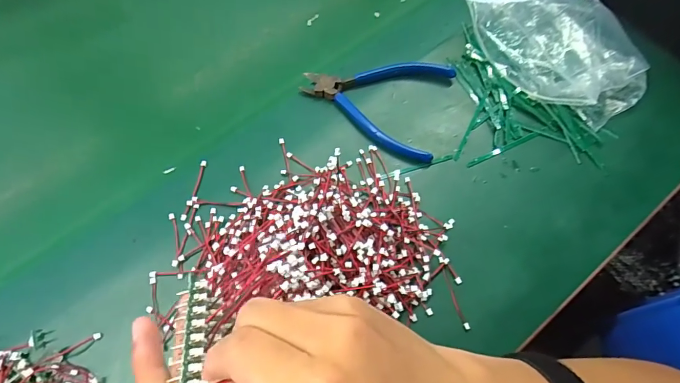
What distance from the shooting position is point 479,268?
333 millimetres

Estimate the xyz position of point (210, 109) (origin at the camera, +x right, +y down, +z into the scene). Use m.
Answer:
(-0.180, -0.114, 0.565)

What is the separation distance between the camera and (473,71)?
410 millimetres

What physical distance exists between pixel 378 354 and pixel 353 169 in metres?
0.23

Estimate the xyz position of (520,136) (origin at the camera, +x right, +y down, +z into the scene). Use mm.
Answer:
(168, -52, 380)

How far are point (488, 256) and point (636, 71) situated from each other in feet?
0.76

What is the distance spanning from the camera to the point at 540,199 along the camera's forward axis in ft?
1.17

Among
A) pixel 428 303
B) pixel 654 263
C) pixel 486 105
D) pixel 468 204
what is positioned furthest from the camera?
pixel 654 263

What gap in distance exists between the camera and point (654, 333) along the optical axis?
44.9cm

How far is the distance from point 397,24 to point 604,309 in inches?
25.37

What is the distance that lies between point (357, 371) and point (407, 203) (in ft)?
0.71

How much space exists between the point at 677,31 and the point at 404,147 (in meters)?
0.30

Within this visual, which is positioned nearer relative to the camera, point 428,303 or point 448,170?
point 428,303

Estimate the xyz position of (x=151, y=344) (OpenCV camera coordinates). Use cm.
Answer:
(-8.7, 7.1, 18.7)

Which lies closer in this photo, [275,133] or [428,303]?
[428,303]

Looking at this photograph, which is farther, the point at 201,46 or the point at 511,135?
the point at 201,46

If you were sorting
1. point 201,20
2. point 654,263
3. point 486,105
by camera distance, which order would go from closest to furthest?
1. point 486,105
2. point 201,20
3. point 654,263

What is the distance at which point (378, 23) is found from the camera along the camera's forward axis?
463 millimetres

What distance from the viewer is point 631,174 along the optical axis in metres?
0.36

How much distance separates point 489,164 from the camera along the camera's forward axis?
1.213 feet

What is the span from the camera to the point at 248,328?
0.544 feet

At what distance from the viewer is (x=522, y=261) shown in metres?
0.34

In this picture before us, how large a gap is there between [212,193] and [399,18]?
0.938 feet
